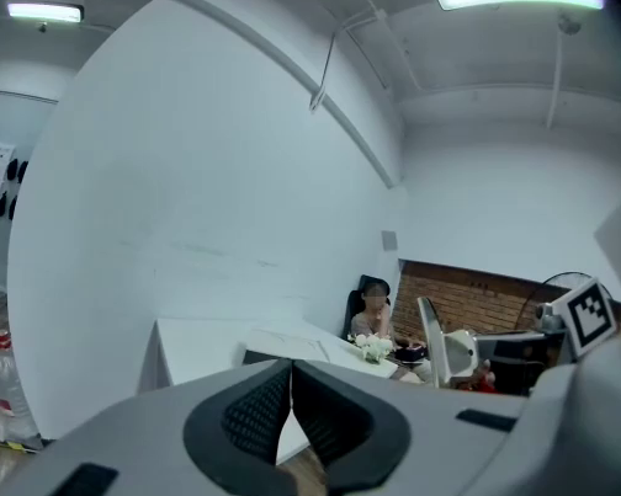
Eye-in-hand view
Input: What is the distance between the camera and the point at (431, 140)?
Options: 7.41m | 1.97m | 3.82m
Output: 1.97m
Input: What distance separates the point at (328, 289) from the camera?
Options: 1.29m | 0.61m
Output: 1.29m
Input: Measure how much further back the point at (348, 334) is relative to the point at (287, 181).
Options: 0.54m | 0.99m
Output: 0.54m
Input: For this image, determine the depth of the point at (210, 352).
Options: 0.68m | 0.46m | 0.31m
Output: 0.46m
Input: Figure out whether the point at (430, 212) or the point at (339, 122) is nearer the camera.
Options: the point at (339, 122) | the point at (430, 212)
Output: the point at (339, 122)
